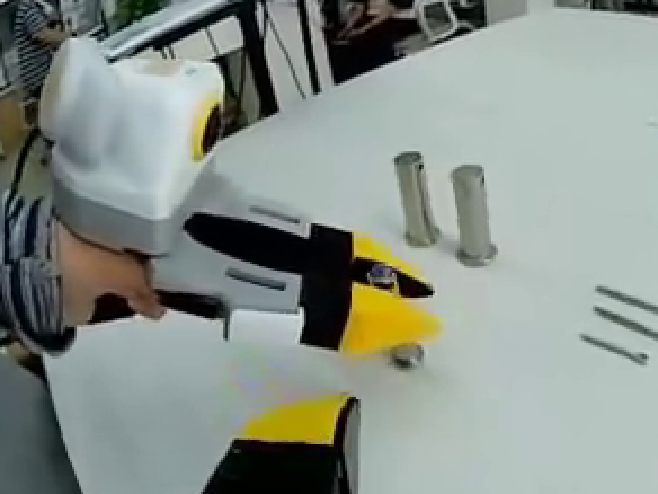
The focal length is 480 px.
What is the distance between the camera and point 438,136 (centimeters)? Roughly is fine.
47 cm.
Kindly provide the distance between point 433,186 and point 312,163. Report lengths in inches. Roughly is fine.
6 in.
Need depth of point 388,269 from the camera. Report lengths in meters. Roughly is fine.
0.23 m.
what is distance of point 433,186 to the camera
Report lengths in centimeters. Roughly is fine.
39 cm.
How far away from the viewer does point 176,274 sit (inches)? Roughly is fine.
7 in.
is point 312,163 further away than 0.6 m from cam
No.
